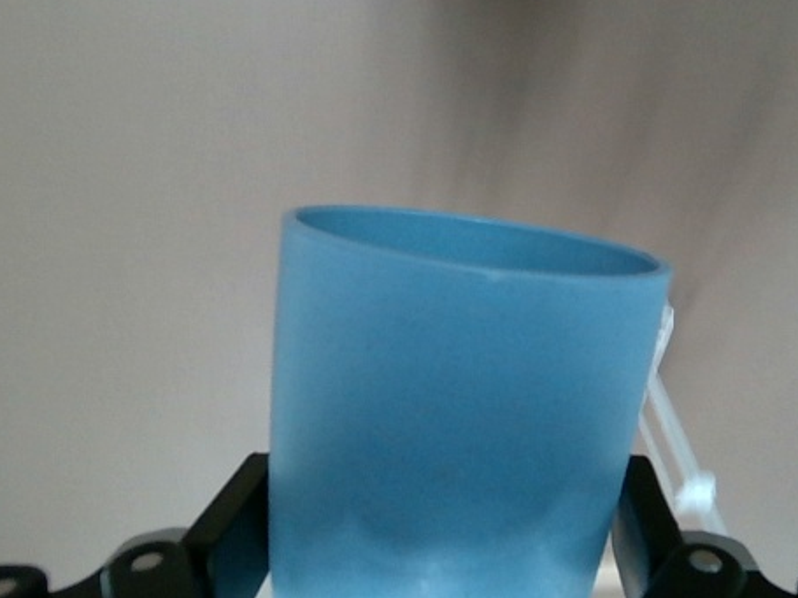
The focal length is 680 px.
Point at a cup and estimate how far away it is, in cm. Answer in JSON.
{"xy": [460, 370], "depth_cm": 10.4}
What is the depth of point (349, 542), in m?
0.12
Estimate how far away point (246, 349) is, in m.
0.48
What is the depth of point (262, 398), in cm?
51.1
